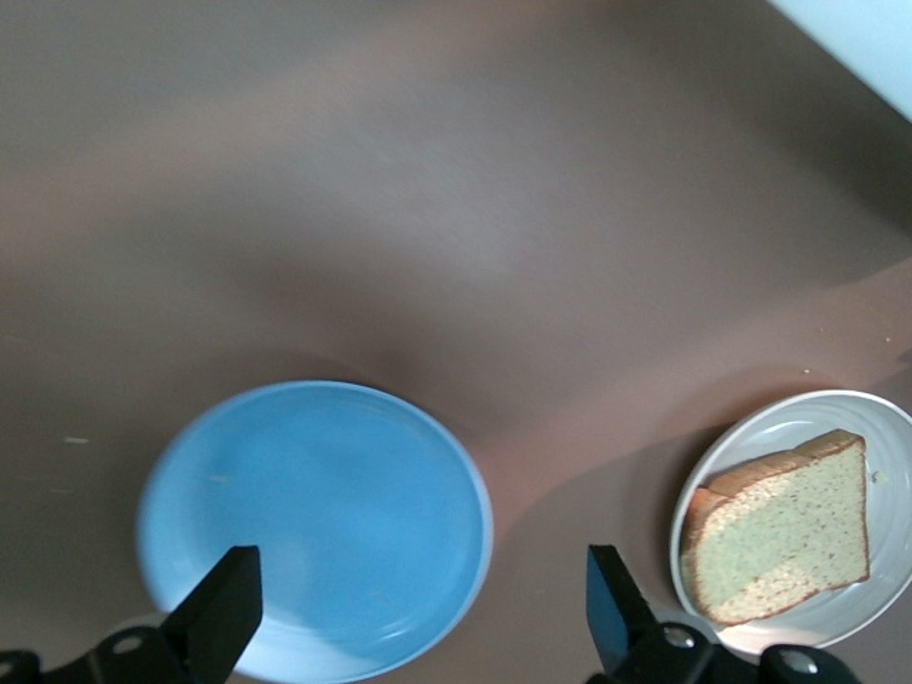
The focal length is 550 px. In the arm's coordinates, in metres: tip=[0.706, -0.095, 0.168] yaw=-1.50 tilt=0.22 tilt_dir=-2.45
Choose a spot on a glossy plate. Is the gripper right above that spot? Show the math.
Glossy plate: at (359, 499)
Going straight down, the gripper lands at: (405, 375)
Error right in the picture ~ -0.033 m
Error up in the picture ~ -0.078 m
Picture right, in the arm's axes = (cos(yaw), sin(yaw)) = (cos(-1.50), sin(-1.50)) = (0.071, -0.997)
Picture up, in the arm's axes = (-sin(yaw), cos(yaw)) = (0.997, 0.071)
Move = error right * picture right + error up * picture up = -0.033 * (0.071, -0.997) + (-0.078) * (0.997, 0.071) = (-0.080, 0.027) m
New position = tip + move = (0.706, -0.095) + (-0.080, 0.027) = (0.626, -0.068) m
Length of the move = sqrt((-0.080)**2 + 0.027**2) = 0.084 m
Lined up (within 0.02 m)? 0.084 >= 0.02, so no
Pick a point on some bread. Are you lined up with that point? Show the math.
Bread: at (777, 527)
Going straight down, the gripper lands at: (405, 375)
Error right in the picture ~ 0.241 m
Error up in the picture ~ -0.111 m
Picture right, in the arm's axes = (cos(yaw), sin(yaw)) = (cos(-1.50), sin(-1.50)) = (0.071, -0.997)
Picture up, in the arm's axes = (-sin(yaw), cos(yaw)) = (0.997, 0.071)
Move = error right * picture right + error up * picture up = 0.241 * (0.071, -0.997) + (-0.111) * (0.997, 0.071) = (-0.094, -0.248) m
New position = tip + move = (0.706, -0.095) + (-0.094, -0.248) = (0.612, -0.343) m
Length of the move = sqrt((-0.094)**2 + (-0.248)**2) = 0.265 m
Lined up (within 0.02 m)? 0.265 >= 0.02, so no
